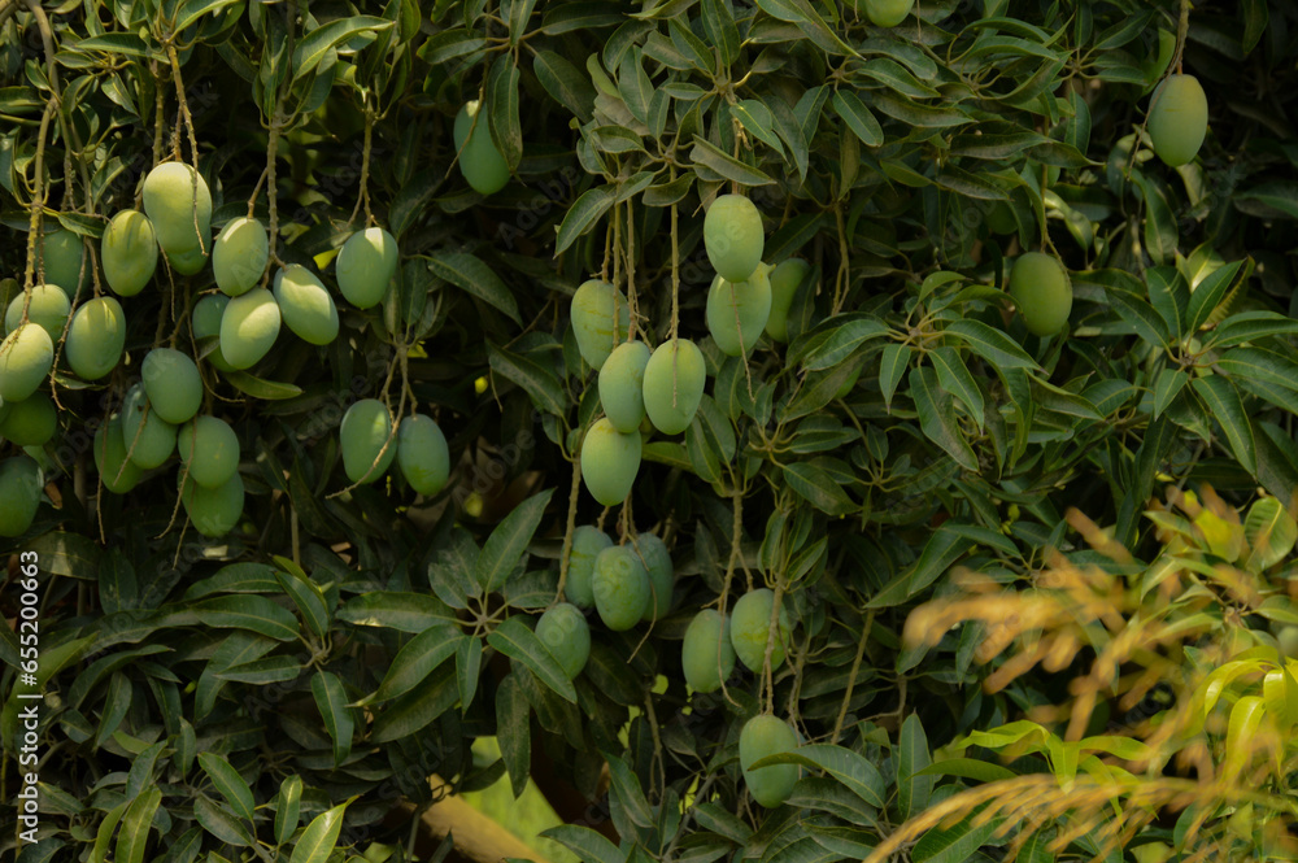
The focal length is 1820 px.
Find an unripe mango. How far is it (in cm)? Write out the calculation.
Pixel: (766, 746)
Opposite edges: (763, 715), (772, 807)
Apparent size = sqrt((772 - 763)^2 + (807 - 715)^2) = 92 px
Real size: about 10.4 cm
Depth = focal length * real size / apparent size = 1820 * 10.4 / 92 = 205.7 cm
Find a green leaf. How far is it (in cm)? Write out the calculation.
Pixel: (837, 768)
Opposite edges: (767, 755), (885, 785)
Apparent size = sqrt((885 - 767)^2 + (785 - 755)^2) = 122 px
Real size: about 13.1 cm
Depth = focal length * real size / apparent size = 1820 * 13.1 / 122 = 195.4 cm
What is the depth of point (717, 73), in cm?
189.3
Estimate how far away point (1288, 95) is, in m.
2.407
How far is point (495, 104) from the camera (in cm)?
206.7
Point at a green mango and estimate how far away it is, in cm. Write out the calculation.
Pixel: (674, 386)
Opposite edges: (666, 434), (682, 339)
Apparent size = sqrt((682 - 666)^2 + (434 - 339)^2) = 96 px
Real size: about 10.0 cm
Depth = focal length * real size / apparent size = 1820 * 10.0 / 96 = 189.6 cm
